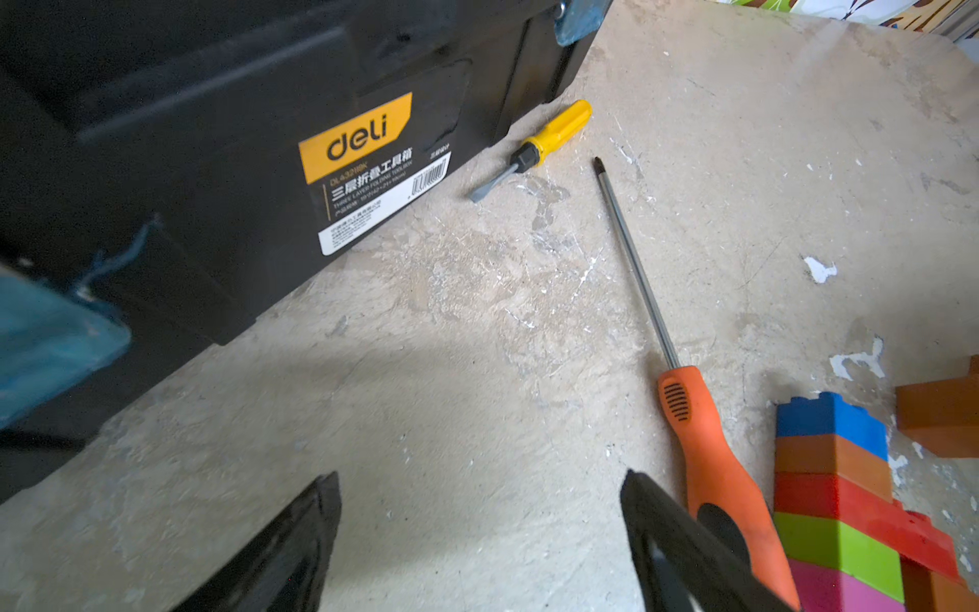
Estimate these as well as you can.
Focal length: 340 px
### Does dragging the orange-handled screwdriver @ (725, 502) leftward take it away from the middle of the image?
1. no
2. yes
1

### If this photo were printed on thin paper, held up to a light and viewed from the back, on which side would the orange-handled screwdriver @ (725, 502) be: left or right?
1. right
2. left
2

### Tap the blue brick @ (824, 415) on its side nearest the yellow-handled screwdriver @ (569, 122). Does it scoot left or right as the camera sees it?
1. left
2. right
2

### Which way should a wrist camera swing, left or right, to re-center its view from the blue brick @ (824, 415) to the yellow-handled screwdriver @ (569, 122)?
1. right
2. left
2

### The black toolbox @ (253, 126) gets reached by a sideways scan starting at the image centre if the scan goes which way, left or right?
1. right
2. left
2

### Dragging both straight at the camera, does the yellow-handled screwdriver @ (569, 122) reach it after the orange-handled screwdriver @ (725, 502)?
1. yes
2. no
1

